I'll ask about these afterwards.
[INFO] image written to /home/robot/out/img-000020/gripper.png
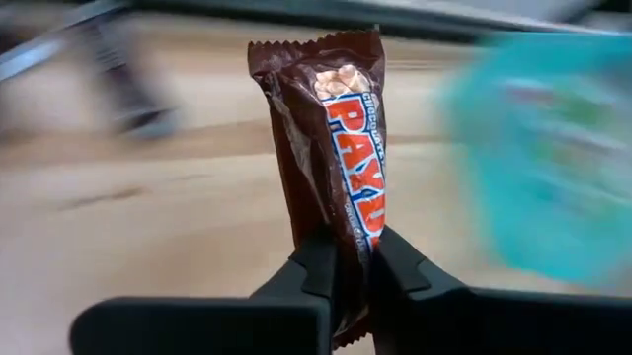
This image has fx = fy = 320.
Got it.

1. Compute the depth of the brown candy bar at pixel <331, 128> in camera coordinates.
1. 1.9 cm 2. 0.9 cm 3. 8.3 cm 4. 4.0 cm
3
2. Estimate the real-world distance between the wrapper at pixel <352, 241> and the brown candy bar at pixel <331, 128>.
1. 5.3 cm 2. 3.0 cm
2
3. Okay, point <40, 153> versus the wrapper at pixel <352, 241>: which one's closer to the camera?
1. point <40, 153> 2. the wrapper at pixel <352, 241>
2
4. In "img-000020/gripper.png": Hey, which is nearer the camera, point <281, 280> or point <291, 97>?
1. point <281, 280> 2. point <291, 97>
1
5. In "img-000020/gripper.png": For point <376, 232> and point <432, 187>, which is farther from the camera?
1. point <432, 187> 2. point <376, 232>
1
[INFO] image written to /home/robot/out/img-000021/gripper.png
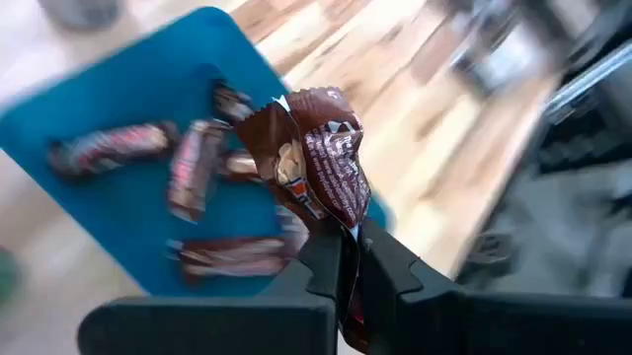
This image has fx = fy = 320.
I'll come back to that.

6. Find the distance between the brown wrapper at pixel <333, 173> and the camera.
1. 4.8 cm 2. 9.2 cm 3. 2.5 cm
2
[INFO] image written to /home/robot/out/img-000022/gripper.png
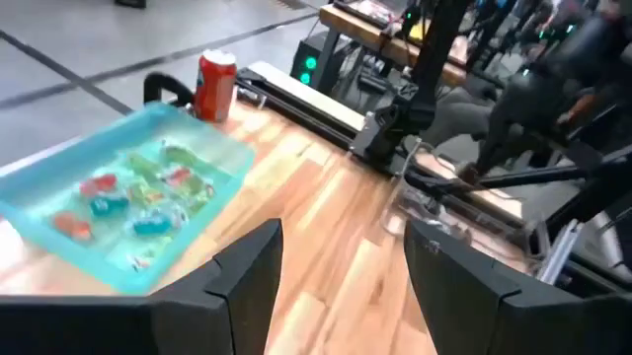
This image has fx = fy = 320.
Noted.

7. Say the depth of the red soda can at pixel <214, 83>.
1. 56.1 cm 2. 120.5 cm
1
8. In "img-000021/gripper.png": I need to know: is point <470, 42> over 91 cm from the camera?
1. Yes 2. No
2
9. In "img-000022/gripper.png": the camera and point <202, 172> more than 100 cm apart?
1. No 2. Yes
1
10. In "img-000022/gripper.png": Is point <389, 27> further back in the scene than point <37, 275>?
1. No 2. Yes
2
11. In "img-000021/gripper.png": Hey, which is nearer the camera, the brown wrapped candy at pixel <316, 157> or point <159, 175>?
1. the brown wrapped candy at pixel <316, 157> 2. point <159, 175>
1
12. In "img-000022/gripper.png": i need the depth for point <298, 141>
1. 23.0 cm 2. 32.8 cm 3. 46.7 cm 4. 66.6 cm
4
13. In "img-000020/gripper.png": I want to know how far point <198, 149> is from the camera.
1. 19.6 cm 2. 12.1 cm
1
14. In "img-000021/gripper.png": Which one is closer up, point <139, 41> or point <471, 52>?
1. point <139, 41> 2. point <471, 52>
1
